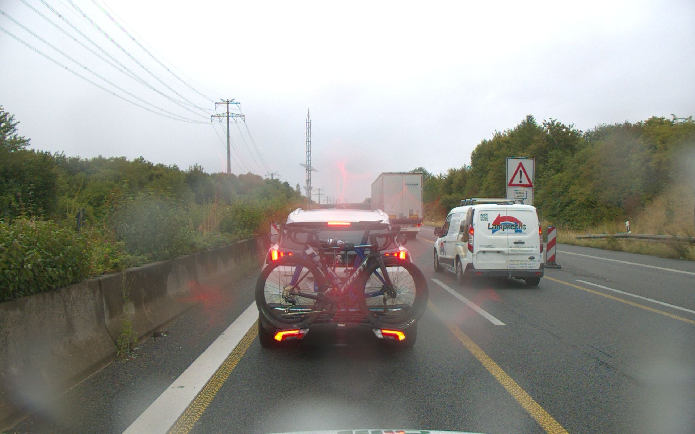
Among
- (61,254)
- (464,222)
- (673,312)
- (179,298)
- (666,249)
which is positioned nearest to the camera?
(61,254)

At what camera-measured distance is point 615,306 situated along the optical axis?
10.00m

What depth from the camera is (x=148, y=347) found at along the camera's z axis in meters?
6.75

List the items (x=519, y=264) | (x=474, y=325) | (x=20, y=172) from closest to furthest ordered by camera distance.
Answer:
(x=474, y=325) < (x=519, y=264) < (x=20, y=172)

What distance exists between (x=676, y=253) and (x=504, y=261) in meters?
13.5

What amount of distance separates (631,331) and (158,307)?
633 cm

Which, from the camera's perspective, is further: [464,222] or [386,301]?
[464,222]

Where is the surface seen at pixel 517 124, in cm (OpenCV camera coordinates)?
(1902, -978, 6758)

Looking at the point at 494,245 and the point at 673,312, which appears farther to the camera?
the point at 494,245

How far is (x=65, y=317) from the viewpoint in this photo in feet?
17.5

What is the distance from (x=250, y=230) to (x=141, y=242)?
333 inches

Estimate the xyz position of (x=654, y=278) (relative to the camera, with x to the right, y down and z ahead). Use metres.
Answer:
(7.49, 1.54, 14.51)

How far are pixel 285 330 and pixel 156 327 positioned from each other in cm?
269

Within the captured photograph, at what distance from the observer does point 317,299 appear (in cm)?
562

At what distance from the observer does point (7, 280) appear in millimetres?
4475

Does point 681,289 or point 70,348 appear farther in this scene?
point 681,289

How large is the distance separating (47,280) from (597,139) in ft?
176

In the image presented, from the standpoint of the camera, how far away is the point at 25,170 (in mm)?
43612

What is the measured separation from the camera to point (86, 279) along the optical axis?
5868mm

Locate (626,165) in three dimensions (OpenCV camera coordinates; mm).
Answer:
(18563, -3073, 39643)

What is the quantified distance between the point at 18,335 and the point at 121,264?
2.28 meters

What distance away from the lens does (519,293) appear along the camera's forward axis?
11.6m

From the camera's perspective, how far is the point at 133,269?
7164 millimetres
